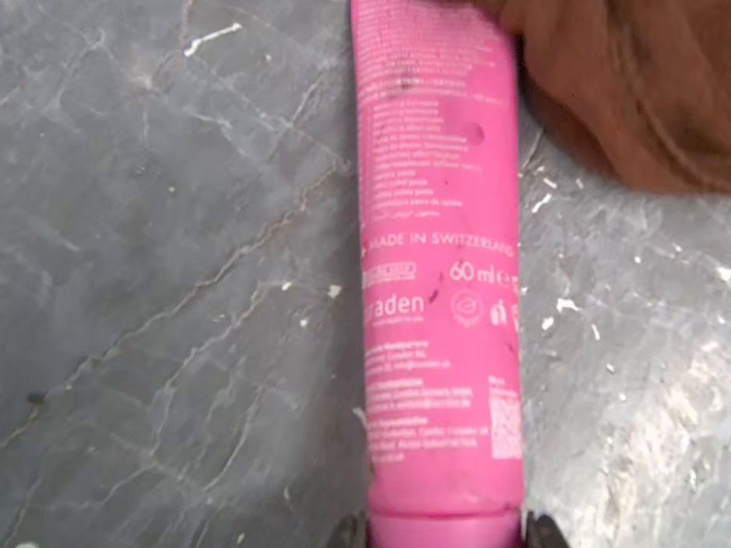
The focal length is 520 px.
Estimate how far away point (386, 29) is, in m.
0.125
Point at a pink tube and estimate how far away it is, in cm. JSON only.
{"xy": [435, 60], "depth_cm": 11.9}
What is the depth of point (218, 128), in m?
0.128
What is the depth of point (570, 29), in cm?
11.8
